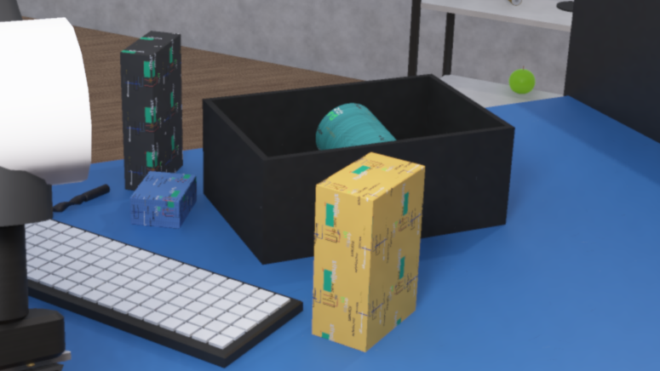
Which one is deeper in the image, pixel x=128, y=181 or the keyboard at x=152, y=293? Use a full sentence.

In terms of distance to the camera, between the keyboard at x=152, y=293 and pixel x=128, y=181 the larger belongs to pixel x=128, y=181.

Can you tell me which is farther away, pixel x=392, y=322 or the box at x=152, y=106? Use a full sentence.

Of pixel x=392, y=322 and the box at x=152, y=106, the one farther from the camera is the box at x=152, y=106.

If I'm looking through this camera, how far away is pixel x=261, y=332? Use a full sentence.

The distance from the camera to pixel x=261, y=332 comes out to 1182 mm.

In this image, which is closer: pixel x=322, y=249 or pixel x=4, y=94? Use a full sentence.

Of pixel x=322, y=249 and pixel x=4, y=94, the shallower in depth is pixel x=4, y=94.

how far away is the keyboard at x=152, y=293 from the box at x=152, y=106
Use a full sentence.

Measured point to point, the box at x=152, y=106 and the keyboard at x=152, y=293 are 298 mm apart.

